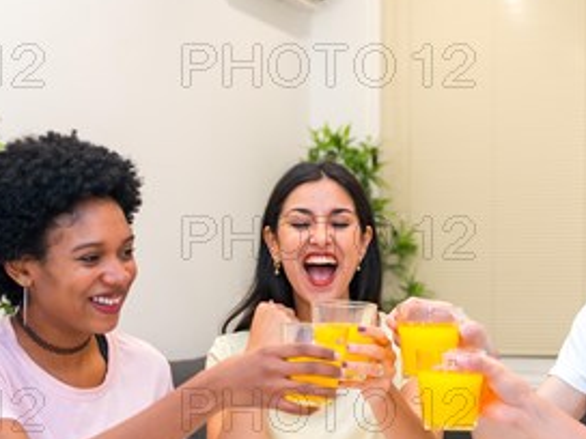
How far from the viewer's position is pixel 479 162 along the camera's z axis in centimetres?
589

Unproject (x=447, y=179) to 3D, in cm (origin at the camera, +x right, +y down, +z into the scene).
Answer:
(80, -21, 597)

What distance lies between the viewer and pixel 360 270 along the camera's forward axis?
2.73 metres

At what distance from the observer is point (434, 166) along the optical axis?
19.7 ft

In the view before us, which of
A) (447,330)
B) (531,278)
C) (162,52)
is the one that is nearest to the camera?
(447,330)

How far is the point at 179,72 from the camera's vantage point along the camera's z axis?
4963mm

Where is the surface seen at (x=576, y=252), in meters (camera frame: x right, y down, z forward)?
(1.41, 0.16, 5.64)

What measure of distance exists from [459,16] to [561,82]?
65 cm

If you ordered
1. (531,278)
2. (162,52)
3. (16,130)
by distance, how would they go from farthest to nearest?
1. (531,278)
2. (162,52)
3. (16,130)

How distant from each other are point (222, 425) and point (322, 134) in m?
3.90

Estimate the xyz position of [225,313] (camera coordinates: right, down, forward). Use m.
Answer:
(-0.31, 0.43, 5.29)

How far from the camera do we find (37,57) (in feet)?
13.5

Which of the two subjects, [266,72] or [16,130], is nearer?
[16,130]

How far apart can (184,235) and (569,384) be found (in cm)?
293

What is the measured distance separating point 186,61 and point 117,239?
3.04m

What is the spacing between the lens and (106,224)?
80.7 inches

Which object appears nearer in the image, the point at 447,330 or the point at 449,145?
the point at 447,330

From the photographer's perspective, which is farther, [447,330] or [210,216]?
[210,216]

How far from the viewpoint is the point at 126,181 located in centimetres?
216

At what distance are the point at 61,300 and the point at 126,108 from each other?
269 cm

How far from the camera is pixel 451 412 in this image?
5.63ft

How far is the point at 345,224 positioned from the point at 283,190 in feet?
0.57

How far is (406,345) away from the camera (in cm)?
176
